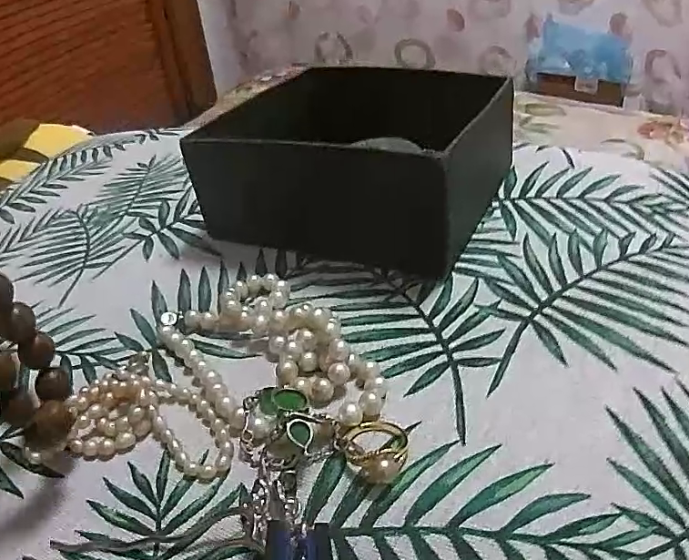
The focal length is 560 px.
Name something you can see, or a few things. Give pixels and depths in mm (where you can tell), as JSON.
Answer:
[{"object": "silver chain", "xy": [274, 499]}, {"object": "leaf-print tablecloth", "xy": [665, 426], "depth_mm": 162}, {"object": "gold ring", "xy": [379, 449]}]

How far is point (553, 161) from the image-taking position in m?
0.321

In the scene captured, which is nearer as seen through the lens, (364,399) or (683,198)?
(364,399)

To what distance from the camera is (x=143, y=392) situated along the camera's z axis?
0.636ft

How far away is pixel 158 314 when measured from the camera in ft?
0.790

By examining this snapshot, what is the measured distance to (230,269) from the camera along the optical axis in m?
0.262

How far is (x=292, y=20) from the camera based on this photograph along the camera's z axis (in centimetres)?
218.2

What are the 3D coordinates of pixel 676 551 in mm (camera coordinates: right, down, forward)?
(97, 70, 126)

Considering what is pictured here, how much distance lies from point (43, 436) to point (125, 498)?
3.4cm

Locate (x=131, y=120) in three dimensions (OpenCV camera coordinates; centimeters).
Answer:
(-50.2, -40.9, 126.7)

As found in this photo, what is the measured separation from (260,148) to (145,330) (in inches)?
3.67

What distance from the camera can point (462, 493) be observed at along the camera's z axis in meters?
0.152

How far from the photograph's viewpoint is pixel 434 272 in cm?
23.4

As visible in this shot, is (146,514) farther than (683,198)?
No

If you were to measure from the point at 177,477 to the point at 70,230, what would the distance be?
0.748ft

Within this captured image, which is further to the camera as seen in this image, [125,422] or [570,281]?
[570,281]

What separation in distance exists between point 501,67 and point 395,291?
2.057m

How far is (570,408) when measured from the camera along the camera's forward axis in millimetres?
174
